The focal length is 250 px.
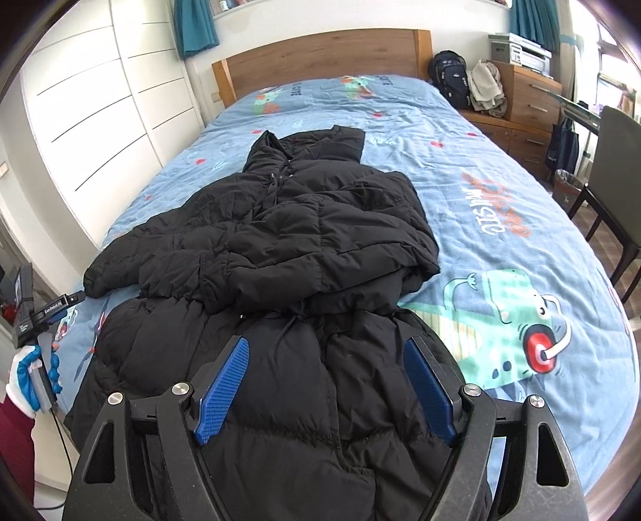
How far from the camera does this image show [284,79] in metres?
1.311

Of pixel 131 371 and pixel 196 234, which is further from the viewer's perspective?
pixel 196 234

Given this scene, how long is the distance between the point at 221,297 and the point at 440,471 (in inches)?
12.18

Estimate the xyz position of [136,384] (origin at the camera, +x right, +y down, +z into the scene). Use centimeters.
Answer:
(-23.6, 13.8, 21.5)

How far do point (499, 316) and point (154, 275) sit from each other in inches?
20.38

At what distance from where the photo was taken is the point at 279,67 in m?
1.247

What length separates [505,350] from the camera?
234 millimetres

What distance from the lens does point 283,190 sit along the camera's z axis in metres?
0.437

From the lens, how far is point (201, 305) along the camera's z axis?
310 mm

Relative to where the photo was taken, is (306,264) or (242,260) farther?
(242,260)

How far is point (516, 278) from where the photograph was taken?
0.286 m

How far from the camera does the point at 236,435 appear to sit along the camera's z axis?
177 mm

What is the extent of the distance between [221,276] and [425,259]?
25.6 cm

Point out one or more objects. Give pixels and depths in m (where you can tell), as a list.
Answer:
- wooden headboard (321, 56)
- black puffer jacket (321, 225): 0.300 m
- dark chair (613, 168)
- backpack (451, 76)
- printer (521, 50)
- wooden dresser (529, 108)

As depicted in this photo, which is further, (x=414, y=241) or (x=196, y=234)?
(x=196, y=234)

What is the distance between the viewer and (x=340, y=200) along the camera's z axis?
350 millimetres

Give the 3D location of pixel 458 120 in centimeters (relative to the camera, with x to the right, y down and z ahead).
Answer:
(57.3, -66.2, 80.2)

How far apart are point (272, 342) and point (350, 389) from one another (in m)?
0.086
